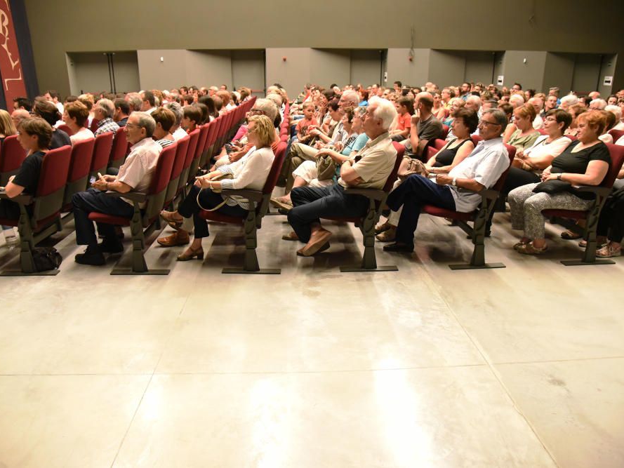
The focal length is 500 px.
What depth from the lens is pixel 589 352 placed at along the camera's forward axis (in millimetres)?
2630

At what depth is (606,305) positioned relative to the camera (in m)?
3.15

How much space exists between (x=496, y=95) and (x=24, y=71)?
465 inches

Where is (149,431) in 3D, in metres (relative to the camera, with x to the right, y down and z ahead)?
(-0.67, 0.82, 2.05)

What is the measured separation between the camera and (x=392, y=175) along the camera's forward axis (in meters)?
3.61

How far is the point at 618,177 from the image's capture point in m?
4.19

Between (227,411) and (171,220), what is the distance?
259cm

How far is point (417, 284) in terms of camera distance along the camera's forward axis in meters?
3.46

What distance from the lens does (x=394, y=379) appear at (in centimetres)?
240

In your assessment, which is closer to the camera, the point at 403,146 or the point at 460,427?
the point at 460,427

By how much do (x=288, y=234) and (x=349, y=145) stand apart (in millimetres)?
955

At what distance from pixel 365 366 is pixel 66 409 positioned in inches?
54.7

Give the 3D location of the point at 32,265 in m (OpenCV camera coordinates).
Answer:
(-2.02, 0.23, 3.60)

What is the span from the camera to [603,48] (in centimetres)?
1567

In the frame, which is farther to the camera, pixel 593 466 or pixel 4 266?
pixel 4 266

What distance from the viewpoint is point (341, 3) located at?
1467cm

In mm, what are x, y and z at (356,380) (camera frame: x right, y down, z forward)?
(216, 706, 2394)

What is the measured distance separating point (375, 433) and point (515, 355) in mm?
997

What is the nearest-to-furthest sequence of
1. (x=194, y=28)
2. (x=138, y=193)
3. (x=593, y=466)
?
(x=593, y=466) < (x=138, y=193) < (x=194, y=28)

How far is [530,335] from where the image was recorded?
110 inches

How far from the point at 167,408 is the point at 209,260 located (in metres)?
1.78

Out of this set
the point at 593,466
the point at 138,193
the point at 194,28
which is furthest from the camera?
the point at 194,28

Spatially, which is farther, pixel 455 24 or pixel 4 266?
pixel 455 24
